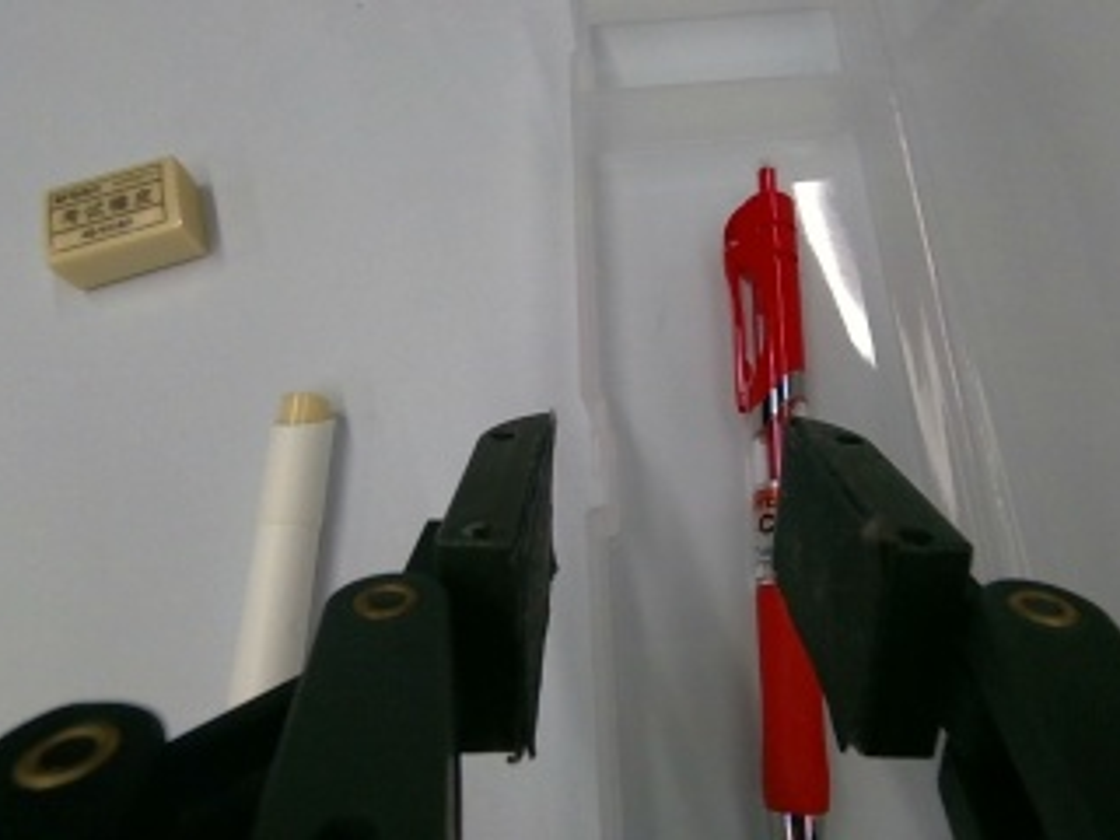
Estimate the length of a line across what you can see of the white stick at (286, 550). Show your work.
Real size ≈ 1.3 cm
Edge pixels: (252, 545), (317, 556)
Apparent size = √((317 - 252)² + (556 - 545)²) = 66 px
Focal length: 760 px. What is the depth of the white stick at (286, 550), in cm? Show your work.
Distance from the camera = focal length · real size / apparent size = 760 · 1.3 / 66 = 15.0 cm
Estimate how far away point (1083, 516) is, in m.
0.15
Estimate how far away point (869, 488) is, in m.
0.08
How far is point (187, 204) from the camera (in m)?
0.18
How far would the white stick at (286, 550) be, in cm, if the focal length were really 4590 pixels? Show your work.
Distance from the camera = focal length · real size / apparent size = 4590 · 1.3 / 66 = 90.4 cm
